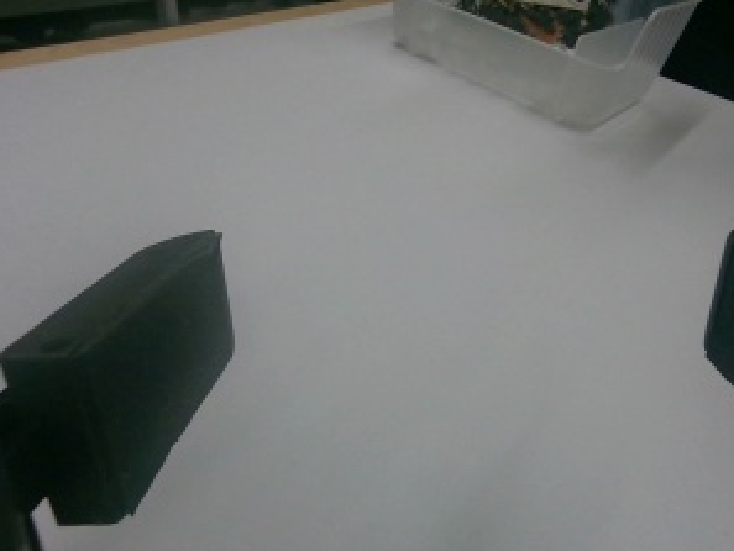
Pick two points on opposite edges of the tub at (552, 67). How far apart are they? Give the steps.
Physical size ≈ 22.0 cm
Edge pixels: (409, 50), (670, 50)
Apparent size = 670 - 409 = 261 px
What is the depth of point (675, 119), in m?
0.474
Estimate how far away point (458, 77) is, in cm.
46.3
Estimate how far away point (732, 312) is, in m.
0.087
